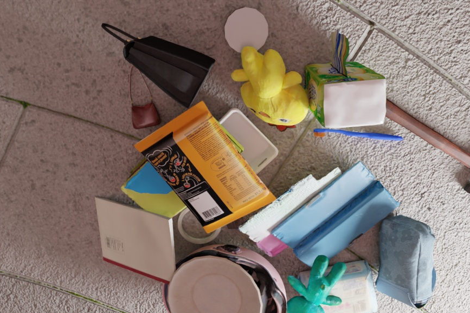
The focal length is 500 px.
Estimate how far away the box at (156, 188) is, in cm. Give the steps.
Edge pixels: (140, 207), (224, 126)
Real size ≈ 22.4 cm
Apparent size = √((224 − 140)² + (207 − 126)²) = 117 px
Depth = focal length × real size / apparent size = 500 × 22.4 / 117 = 95.7 cm
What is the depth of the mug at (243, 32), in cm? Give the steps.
Edge pixels: (240, 8), (240, 52)
Real size ≈ 7.9 cm
Apparent size = 52 − 8 = 44 px
Depth = focal length × real size / apparent size = 500 × 7.9 / 44 = 89.8 cm
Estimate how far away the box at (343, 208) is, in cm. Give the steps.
Edge pixels: (293, 252), (380, 182)
Real size ≈ 22.8 cm
Apparent size = √((380 − 293)² + (252 − 182)²) = 112 px
Depth = focal length × real size / apparent size = 500 × 22.8 / 112 = 101.8 cm
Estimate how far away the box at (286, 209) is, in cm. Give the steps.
Edge pixels: (250, 239), (340, 170)
Real size ≈ 23.1 cm
Apparent size = √((340 − 250)² + (239 − 170)²) = 113 px
Depth = focal length × real size / apparent size = 500 × 23.1 / 113 = 102.2 cm
